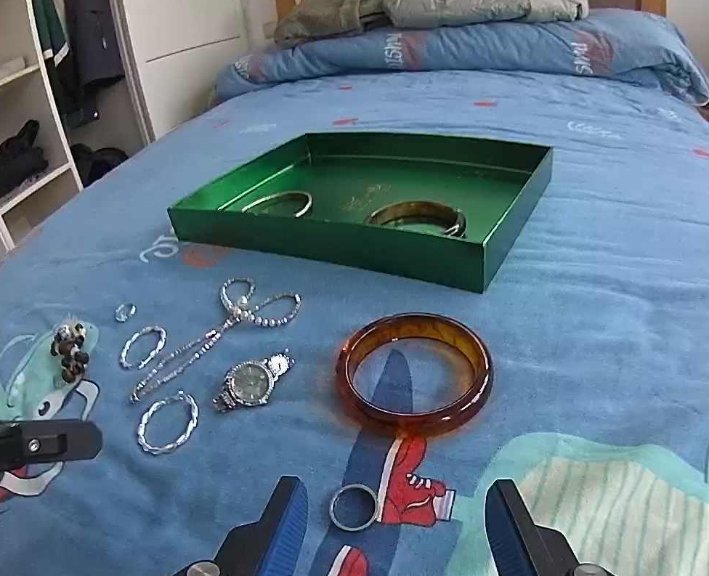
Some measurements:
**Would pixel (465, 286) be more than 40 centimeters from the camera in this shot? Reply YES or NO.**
NO

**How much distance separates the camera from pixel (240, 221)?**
Approx. 0.352 meters

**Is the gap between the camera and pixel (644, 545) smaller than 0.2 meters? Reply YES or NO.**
YES

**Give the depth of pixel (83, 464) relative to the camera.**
Approx. 0.218 meters

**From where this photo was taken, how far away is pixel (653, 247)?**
Approx. 0.291 meters

